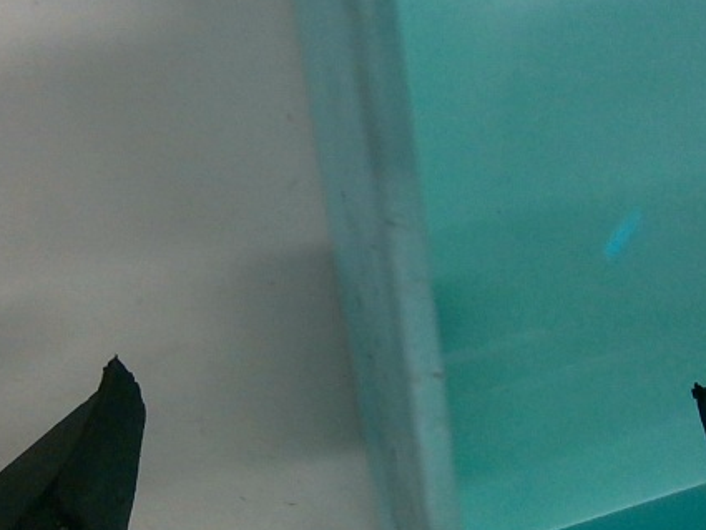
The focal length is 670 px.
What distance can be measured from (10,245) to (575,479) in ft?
0.528

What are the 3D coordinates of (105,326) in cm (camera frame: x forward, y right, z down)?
(15.5, -5.6, 1.4)

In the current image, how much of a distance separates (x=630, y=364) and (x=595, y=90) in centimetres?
7.8

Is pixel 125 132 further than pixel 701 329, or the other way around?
pixel 701 329

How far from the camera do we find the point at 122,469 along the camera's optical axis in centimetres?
9.4

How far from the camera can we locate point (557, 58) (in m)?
0.159

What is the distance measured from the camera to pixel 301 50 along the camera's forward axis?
147 millimetres

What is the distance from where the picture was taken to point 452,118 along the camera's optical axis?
0.514ft

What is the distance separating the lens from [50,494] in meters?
0.078

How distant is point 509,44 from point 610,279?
0.228 ft

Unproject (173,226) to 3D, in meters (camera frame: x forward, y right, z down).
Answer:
(0.153, -0.040, -0.009)

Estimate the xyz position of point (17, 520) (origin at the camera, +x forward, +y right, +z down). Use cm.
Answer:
(7.3, -3.6, 2.7)

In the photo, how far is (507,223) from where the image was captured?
0.552ft

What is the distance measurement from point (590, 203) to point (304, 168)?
75 millimetres

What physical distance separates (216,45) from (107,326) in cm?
6.8

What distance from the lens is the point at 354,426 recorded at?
0.177 m

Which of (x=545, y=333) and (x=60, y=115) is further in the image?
(x=545, y=333)

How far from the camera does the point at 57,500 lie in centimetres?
7.9

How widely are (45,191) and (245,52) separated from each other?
5.2 cm

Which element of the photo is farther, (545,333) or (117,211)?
(545,333)

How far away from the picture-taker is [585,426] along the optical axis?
0.191 meters
